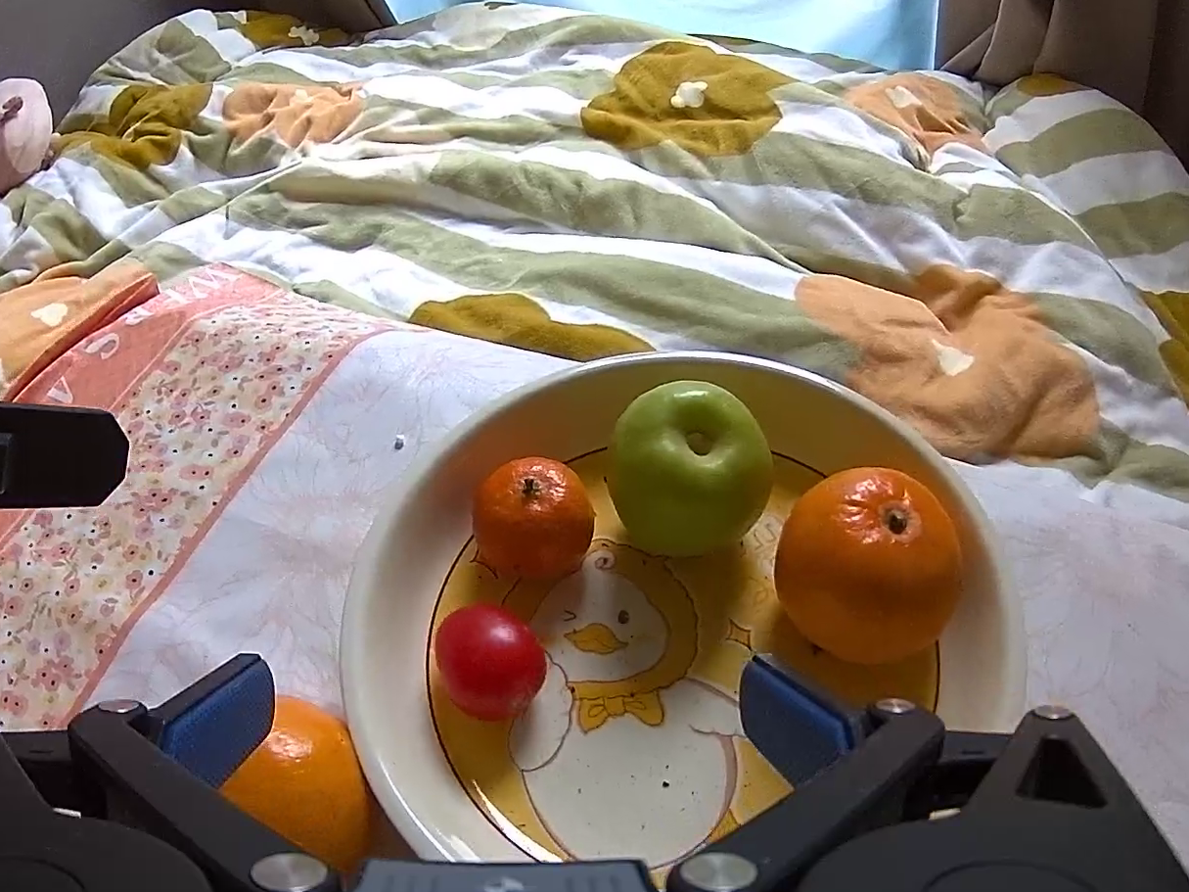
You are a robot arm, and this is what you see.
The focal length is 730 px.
Operator: Width of the small red fruit please. Give it in cm.
Robot: Roughly 3 cm
Operator: Width of the small tangerine please. Give it in cm.
Robot: Roughly 4 cm
Operator: Width of the green apple please. Give it in cm.
Robot: Roughly 5 cm
Operator: How far into the scene is the green apple, counting from the camera, in cm?
Robot: Roughly 20 cm
Operator: Which is at less depth: the bowl or the large orange?
Robot: The large orange
Operator: What's the camera's distance to the small red fruit, in cm?
Robot: Roughly 19 cm
